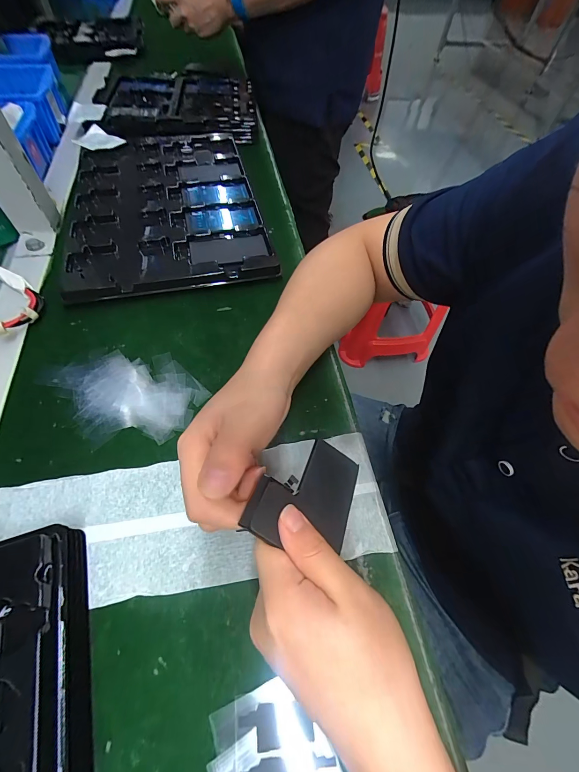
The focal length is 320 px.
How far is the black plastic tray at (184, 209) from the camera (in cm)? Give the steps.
Opposite edges: (61, 263), (279, 263)
True size ≈ 28.5 cm
Apparent size = 279 − 61 = 218 px
Distance from the camera = focal length × true size / apparent size = 320 × 28.5 / 218 = 41.8 cm
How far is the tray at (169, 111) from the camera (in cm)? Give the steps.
Opposite edges: (106, 101), (256, 108)
True size ≈ 26.0 cm
Apparent size = √((256 − 106)² + (108 − 101)²) = 150 px
Distance from the camera = focal length × true size / apparent size = 320 × 26.0 / 150 = 55.5 cm
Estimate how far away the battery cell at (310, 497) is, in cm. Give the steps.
Opposite edges: (240, 527), (358, 465)
True size ≈ 8.0 cm
Apparent size = √((358 − 240)² + (527 − 465)²) = 133 px
Distance from the camera = focal length × true size / apparent size = 320 × 8.0 / 133 = 19.2 cm
